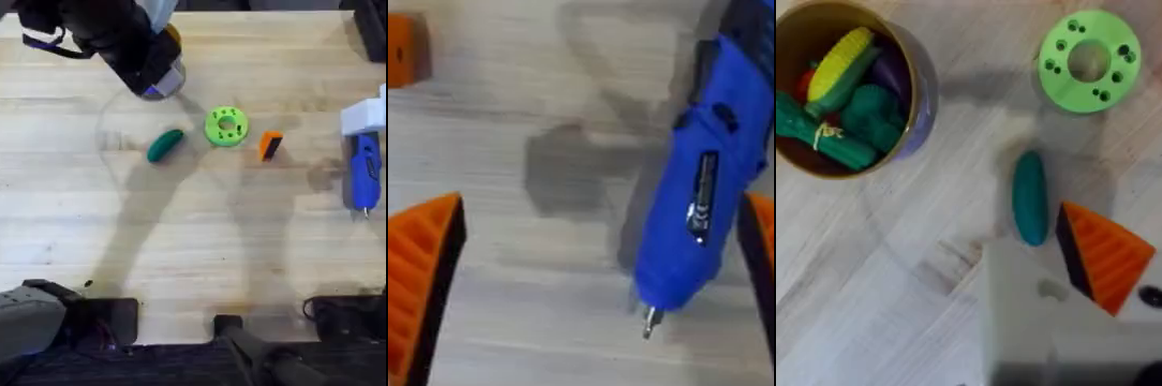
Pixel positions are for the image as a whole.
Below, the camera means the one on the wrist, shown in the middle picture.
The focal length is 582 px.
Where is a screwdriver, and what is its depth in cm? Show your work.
Pixel: (718, 182)
Edge pixels: (674, 126), (767, 156)
Apparent size = sqrt((767 - 674)^2 + (156 - 126)^2) = 98 px
True size: about 5.1 cm
Depth = focal length * true size / apparent size = 582 * 5.1 / 98 = 30.3 cm
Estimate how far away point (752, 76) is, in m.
0.296
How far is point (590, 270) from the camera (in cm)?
36.4
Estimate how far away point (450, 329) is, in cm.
37.8
